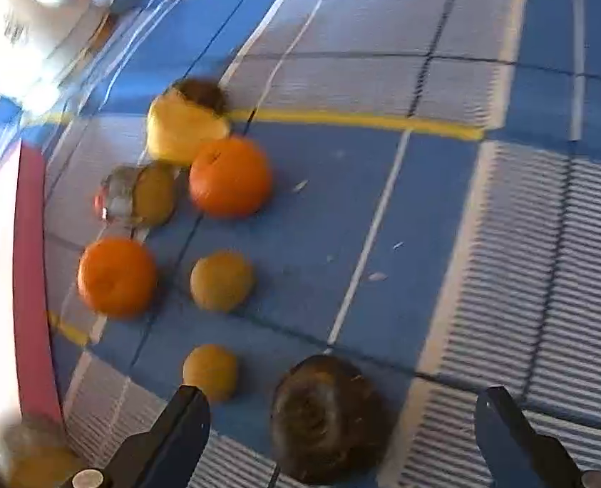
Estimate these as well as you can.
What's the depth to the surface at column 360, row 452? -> 127 millimeters
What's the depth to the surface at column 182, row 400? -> 103 millimeters
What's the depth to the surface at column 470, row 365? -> 141 millimeters
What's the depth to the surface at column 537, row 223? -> 152 millimeters
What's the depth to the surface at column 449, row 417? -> 137 millimeters
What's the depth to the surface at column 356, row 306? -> 171 millimeters
